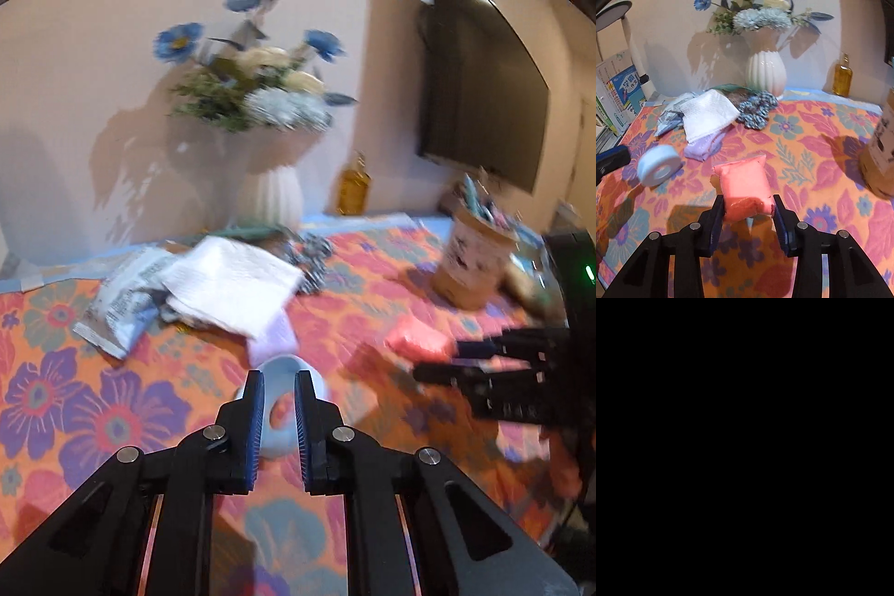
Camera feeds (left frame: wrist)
The camera is separated from the surface at (180,271) by 248 mm.
The camera is separated from the surface at (480,311) by 334 mm.
The camera is separated from the surface at (114,122) by 266 mm.
